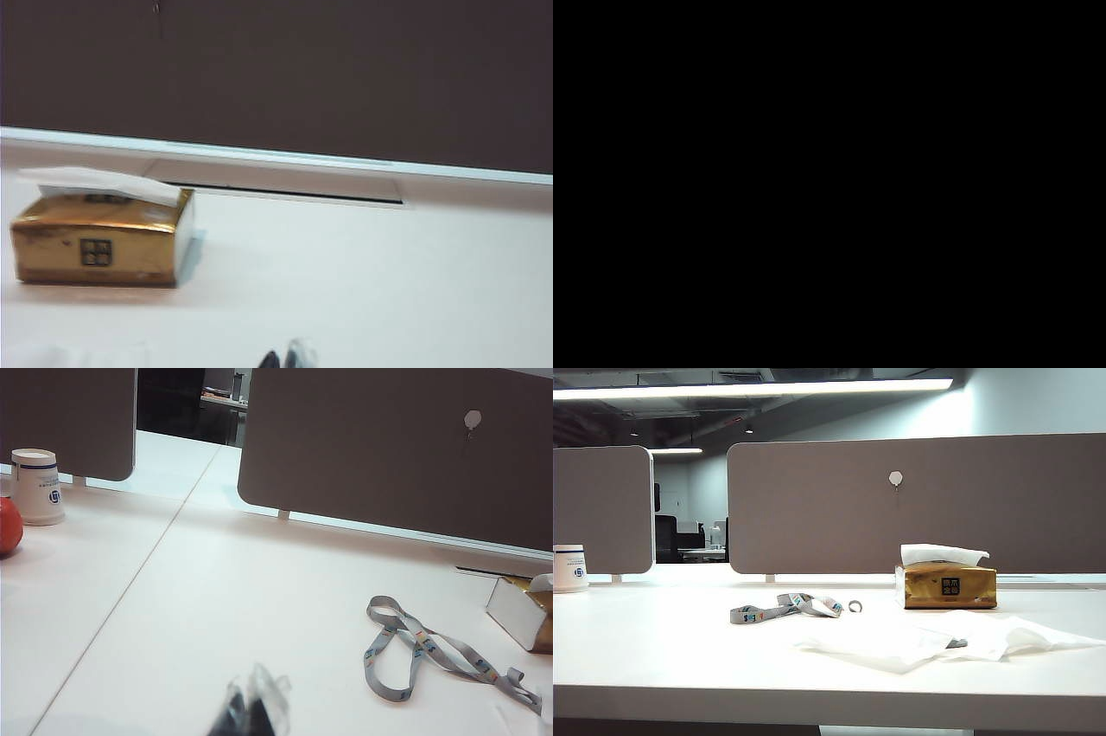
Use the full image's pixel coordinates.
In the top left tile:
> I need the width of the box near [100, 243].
Close to 7.9 cm.
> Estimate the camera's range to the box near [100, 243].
39.8 cm or so.
